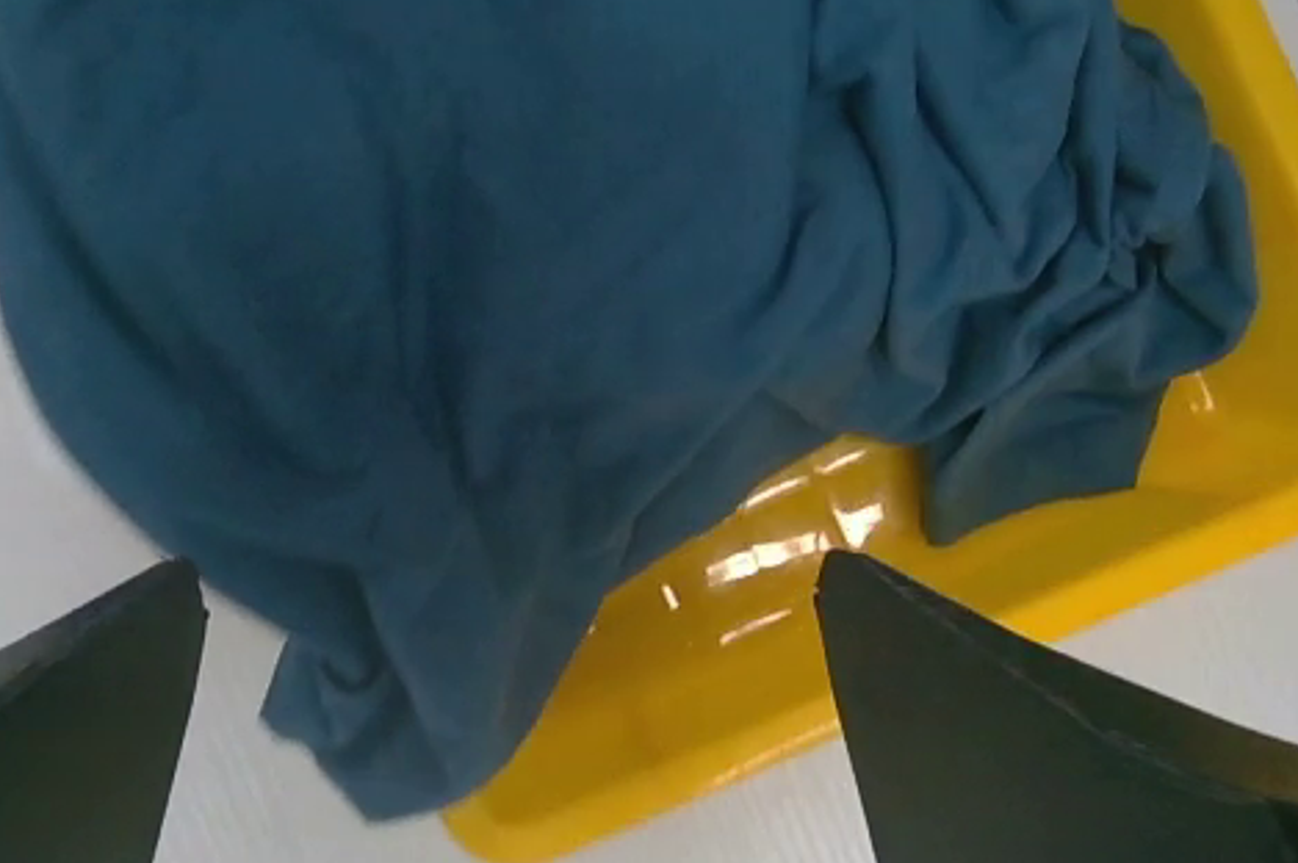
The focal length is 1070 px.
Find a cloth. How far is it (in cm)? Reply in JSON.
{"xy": [494, 164], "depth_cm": 21.0}
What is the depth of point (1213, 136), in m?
0.258
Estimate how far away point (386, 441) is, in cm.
20.6
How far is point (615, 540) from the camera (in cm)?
24.1
